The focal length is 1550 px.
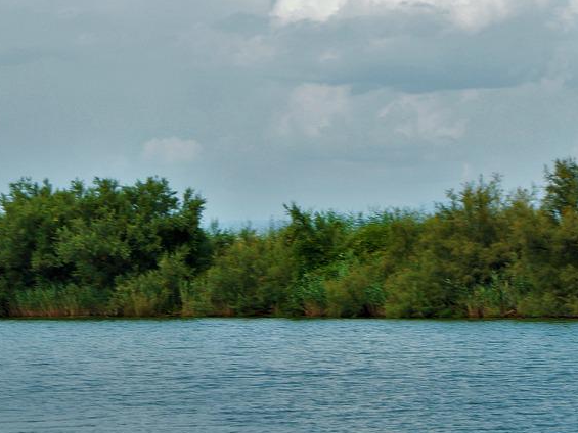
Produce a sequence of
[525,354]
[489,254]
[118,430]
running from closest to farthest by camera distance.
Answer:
[118,430] → [525,354] → [489,254]

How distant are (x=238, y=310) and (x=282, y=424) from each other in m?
31.1

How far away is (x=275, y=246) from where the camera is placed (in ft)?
172

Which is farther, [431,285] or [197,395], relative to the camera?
[431,285]

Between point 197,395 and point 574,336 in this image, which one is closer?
point 197,395

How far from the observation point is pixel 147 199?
54.8 metres

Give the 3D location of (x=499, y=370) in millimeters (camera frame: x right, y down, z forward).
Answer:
(3990, 2910, 29398)

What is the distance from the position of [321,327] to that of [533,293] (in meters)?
6.27

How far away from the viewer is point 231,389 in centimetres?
2704

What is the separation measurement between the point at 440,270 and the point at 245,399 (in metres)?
22.6

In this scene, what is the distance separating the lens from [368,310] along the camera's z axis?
165 feet

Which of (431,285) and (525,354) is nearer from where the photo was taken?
(525,354)

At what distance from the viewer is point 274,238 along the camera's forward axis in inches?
2095

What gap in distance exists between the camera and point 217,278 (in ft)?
173

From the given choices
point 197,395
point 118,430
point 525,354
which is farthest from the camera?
point 525,354

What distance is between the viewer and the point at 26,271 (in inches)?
2250

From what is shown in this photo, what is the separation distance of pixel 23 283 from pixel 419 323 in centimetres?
1827

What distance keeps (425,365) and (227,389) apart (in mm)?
5496

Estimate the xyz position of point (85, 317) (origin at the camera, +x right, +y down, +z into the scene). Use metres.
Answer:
(-7.31, 3.61, 55.86)

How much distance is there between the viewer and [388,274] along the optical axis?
4938cm

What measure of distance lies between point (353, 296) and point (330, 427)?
94.9 feet

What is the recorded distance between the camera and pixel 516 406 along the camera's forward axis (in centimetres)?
2305

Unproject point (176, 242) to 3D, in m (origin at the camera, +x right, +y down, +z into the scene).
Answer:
(-4.00, 0.92, 55.13)
